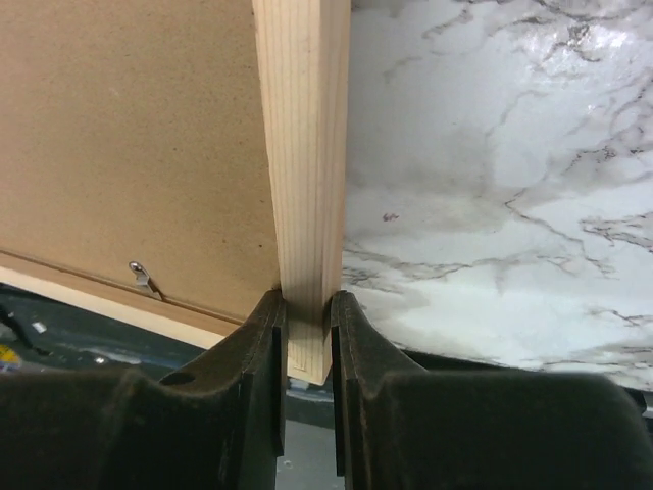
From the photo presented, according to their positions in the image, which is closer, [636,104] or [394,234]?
[636,104]

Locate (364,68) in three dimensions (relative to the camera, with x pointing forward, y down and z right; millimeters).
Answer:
(144, -64, 13)

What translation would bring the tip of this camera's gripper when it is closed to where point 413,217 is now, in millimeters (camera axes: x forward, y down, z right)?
(35, -33, 45)

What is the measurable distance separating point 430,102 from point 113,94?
109 mm

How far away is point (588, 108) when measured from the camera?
13.4 centimetres

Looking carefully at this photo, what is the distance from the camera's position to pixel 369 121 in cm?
15.7

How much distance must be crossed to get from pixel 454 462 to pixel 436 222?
159 millimetres

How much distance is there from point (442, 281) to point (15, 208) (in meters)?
0.205

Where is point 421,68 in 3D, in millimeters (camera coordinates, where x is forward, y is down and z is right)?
(139, -62, 32)

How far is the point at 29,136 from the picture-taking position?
0.152 m

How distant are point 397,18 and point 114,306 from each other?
166mm

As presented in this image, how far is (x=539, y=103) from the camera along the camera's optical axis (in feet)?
0.449

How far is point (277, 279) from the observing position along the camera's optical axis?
15.1 cm

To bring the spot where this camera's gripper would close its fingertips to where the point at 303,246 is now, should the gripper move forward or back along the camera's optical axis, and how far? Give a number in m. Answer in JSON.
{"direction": "back", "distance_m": 0.026}

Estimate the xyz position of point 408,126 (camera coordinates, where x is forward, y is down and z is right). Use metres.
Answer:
(0.154, -0.047, 0.031)

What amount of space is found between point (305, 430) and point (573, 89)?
1.185 ft

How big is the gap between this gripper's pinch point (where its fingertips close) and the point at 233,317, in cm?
4.5

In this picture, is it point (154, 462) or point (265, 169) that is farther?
point (265, 169)

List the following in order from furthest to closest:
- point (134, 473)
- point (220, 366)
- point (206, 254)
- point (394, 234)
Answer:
point (394, 234), point (206, 254), point (220, 366), point (134, 473)

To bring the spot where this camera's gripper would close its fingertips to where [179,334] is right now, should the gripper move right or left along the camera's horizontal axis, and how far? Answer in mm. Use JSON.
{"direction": "left", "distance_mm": 60}

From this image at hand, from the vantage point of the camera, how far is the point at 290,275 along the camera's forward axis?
0.427ft

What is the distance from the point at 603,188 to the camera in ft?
0.497

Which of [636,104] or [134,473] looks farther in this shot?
[636,104]

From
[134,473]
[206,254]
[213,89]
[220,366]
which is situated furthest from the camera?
[206,254]

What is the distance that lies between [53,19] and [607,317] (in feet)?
0.853

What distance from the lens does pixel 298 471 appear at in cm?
48.5

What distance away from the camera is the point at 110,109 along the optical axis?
134 mm
